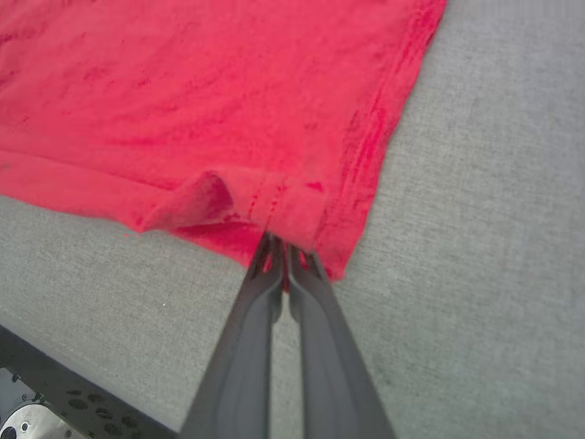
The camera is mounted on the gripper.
Q1. What distance separates the point at x=103, y=185 from the camera, in millimetres? Digits only.
A1. 168

Q2. From the camera, how far is the point at x=110, y=117, in millimetres? Digits only.
A2. 187

Q3. If you measured straight from the point at x=369, y=297 to the point at x=220, y=261 with a ruler, what would you get, in millimetres? Digits only.
A3. 78

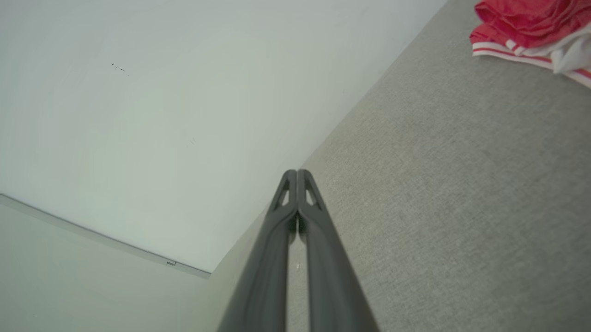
Q4. What distance separates the point at x=395, y=223 from the camera, in millimetres? Digits only.
A4. 205

Q5. From the camera, how far is the point at x=400, y=141, in millimetres? Digits only.
A5. 252

Q6. If you measured straight from the point at x=503, y=298 to the point at x=455, y=159 with a ruler, what would you get, in millimetres? Digits only.
A6. 105

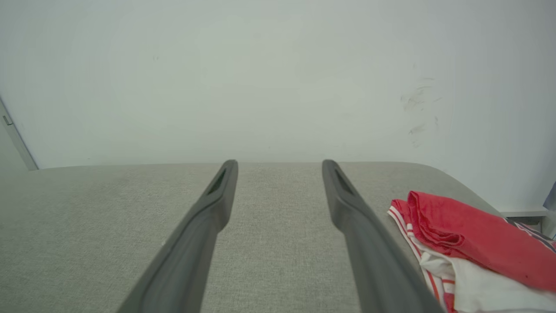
Q7. What distance separates the point at x=230, y=191 from the camera, in millimetres? Digits only.
A7. 92

Q8. From the camera, how far is the point at x=247, y=183, in millimetres? Digits only.
A8. 409

Q9. If you measured straight from the point at x=247, y=183 to the point at x=380, y=52 with a ruler, what would you get, in millimetres? Digits only.
A9. 484

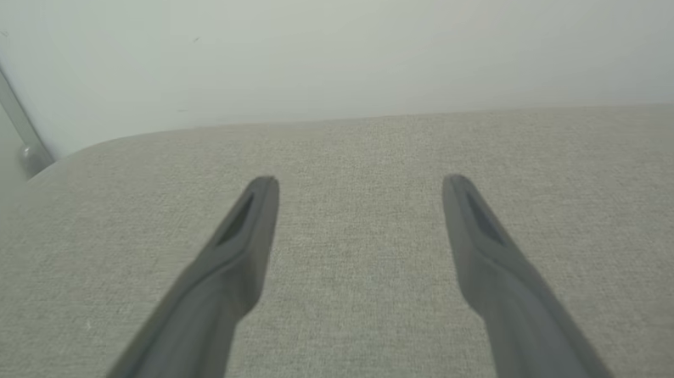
Q10. What distance separates the point at x=206, y=11 from the camera, in millimetres? Digits only.
A10. 583

Q11. From the camera, how far is the point at x=386, y=264, in millimetres? Digits only.
A11. 250

Q12. If you measured straight from the point at x=188, y=102 to the point at x=356, y=75 with a ruler, what would you get, in millimetres? Digits only.
A12. 279

